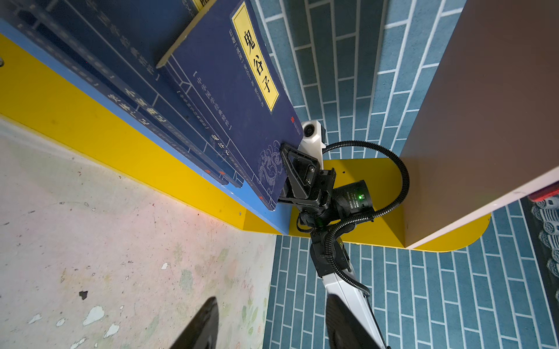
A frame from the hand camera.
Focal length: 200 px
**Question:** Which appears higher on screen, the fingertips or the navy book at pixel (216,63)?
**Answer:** The navy book at pixel (216,63).

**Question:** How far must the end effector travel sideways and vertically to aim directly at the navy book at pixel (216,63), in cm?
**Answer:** 4.1 centimeters left, 9.9 centimeters up.

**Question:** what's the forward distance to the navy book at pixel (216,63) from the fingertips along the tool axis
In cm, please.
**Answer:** Around 10.3 centimeters.

